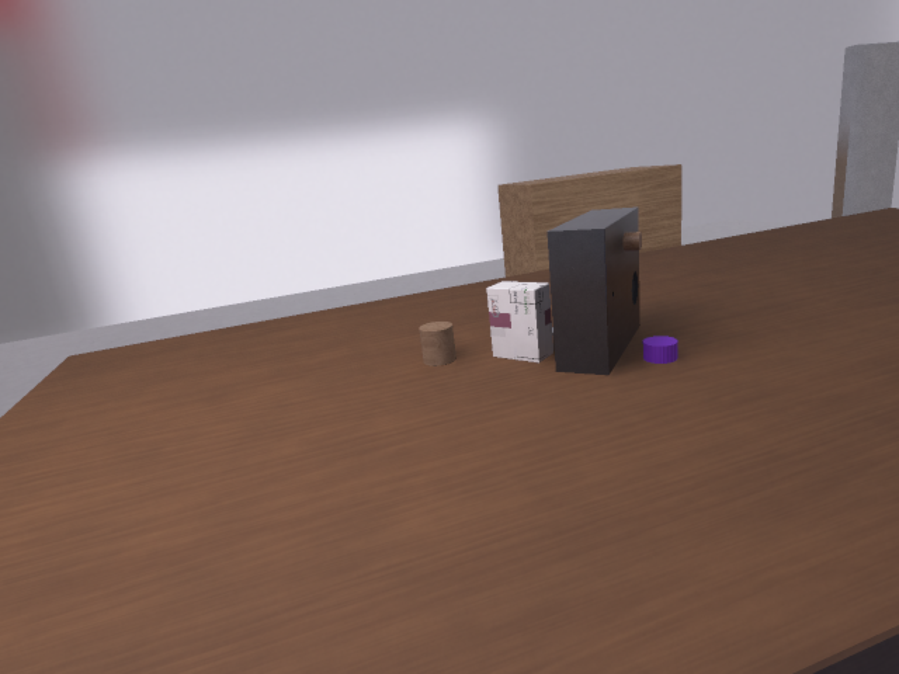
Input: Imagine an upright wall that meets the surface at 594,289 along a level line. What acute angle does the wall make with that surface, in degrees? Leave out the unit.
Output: 0
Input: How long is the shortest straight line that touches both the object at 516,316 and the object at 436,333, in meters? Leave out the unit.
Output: 0.044
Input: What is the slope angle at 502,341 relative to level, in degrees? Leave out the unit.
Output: 90
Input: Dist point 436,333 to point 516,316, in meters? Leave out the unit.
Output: 0.093
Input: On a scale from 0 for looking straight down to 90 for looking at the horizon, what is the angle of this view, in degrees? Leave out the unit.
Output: 73
